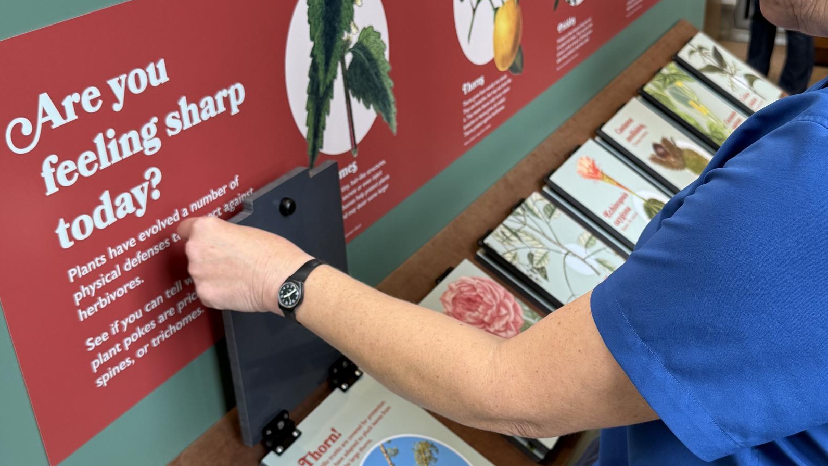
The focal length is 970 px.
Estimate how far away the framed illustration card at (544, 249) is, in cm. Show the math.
Endpoints: (507, 217), (594, 287)
Real size ≈ 19.7 cm
Size in the image = √((594 - 507)² + (287 - 217)²) = 112 px
Depth = focal length · real size / size in the image = 970 · 19.7 / 112 = 170.6 cm
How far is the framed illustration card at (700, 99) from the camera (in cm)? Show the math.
Endpoints: (654, 75), (733, 131)
Real size ≈ 23.6 cm
Size in the image = √((733 - 654)² + (131 - 75)²) = 97 px
Depth = focal length · real size / size in the image = 970 · 23.6 / 97 = 236.0 cm
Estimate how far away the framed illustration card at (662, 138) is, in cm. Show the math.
Endpoints: (616, 113), (697, 176)
Real size ≈ 22.6 cm
Size in the image = √((697 - 616)² + (176 - 113)²) = 103 px
Depth = focal length · real size / size in the image = 970 · 22.6 / 103 = 212.8 cm
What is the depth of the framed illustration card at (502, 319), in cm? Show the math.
Endpoints: (447, 271), (559, 439)
Real size ≈ 31.6 cm
Size in the image = √((559 - 447)² + (439 - 271)²) = 202 px
Depth = focal length · real size / size in the image = 970 · 31.6 / 202 = 151.7 cm
